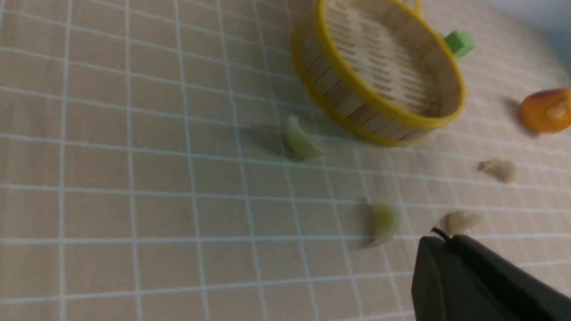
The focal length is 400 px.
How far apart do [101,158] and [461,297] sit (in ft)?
0.97

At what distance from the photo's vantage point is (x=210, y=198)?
13.87 inches

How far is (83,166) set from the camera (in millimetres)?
309

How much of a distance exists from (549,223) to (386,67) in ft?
1.23

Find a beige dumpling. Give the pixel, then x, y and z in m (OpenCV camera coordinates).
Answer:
(461, 220), at (0.221, 0.070, 0.518)

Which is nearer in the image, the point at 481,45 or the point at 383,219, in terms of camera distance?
the point at 383,219

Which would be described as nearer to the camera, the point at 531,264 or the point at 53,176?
the point at 53,176

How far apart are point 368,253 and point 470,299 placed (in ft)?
1.11

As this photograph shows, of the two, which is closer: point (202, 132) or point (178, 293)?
point (178, 293)

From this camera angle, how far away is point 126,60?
0.37 metres

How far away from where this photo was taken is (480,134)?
0.65 meters

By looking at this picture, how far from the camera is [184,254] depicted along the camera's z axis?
1.051ft

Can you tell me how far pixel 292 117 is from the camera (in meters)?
0.45

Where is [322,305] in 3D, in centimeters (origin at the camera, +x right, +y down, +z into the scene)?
(3.1, 12.6, 36.5)

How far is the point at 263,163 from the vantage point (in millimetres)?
398

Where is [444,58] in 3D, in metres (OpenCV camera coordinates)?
(0.214, -0.148, 0.555)

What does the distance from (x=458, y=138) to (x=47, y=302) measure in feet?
1.82

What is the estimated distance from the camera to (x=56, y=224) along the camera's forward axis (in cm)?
28.3
